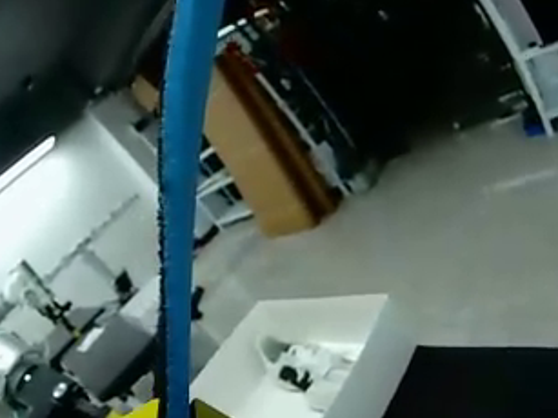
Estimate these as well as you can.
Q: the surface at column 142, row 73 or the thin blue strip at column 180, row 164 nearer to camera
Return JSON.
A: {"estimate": "thin blue strip at column 180, row 164"}
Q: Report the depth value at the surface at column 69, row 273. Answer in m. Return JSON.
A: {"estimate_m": 3.750}
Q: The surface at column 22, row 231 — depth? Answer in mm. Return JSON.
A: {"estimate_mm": 3814}
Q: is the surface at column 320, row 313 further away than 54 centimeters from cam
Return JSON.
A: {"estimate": true}
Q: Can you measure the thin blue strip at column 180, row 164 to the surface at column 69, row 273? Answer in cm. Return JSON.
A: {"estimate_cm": 437.5}
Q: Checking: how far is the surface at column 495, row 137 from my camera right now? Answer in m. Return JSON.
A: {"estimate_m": 2.688}
